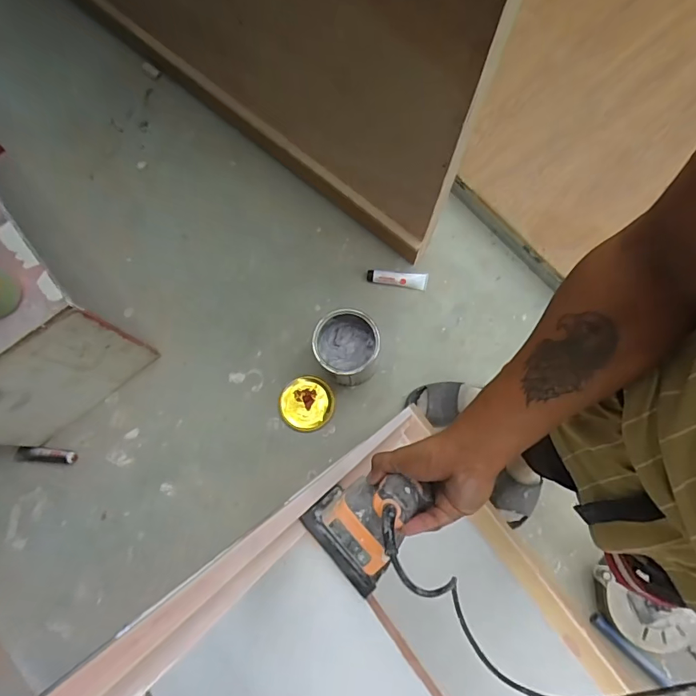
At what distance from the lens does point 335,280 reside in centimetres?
131.2

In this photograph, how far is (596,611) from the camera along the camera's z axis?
113.5 centimetres

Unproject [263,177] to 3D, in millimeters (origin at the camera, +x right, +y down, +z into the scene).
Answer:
(-260, -524, 1389)

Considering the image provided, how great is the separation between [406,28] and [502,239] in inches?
29.21

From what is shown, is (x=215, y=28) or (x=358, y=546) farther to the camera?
(x=215, y=28)

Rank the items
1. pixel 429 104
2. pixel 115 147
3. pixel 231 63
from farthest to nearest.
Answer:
pixel 115 147, pixel 231 63, pixel 429 104

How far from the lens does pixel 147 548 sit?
1.185 meters

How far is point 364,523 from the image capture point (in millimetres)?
491

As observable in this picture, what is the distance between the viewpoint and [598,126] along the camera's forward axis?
129.9 centimetres

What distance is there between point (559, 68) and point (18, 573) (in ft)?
6.430

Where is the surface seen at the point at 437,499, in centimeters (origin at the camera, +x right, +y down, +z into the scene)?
(9.3, 15.7, 47.0)

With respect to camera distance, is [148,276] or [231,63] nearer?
[231,63]

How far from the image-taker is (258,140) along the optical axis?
141.5cm

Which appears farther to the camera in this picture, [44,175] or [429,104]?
[44,175]

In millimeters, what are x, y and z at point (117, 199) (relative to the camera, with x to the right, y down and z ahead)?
(-690, -443, 1354)

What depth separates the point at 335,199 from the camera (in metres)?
1.322

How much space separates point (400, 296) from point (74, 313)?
829 mm

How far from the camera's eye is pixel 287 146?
126.3 centimetres

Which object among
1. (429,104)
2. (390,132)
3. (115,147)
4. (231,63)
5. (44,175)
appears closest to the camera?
(429,104)

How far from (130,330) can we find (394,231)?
30.88 inches

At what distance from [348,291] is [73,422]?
32.41 inches

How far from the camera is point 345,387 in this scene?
1.250 m

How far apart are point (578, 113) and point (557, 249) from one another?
16.09 inches
